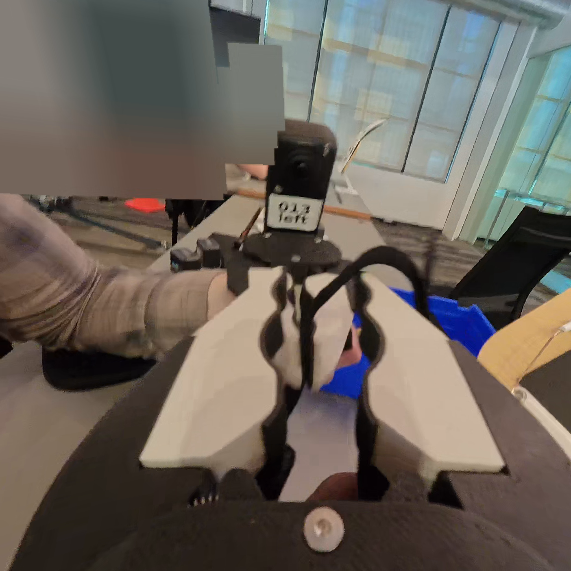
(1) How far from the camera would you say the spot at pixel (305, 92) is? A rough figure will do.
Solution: It's roughly 459 centimeters from the lens.
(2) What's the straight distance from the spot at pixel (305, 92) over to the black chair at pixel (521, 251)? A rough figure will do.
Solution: roughly 436 centimeters
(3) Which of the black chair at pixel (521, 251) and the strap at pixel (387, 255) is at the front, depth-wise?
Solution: That would be the strap.
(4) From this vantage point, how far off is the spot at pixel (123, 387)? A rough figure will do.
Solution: About 42 centimeters from the camera.
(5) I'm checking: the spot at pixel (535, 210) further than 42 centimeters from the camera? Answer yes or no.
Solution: Yes
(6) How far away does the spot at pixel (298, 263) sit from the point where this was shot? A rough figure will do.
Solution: That's 23 centimeters.
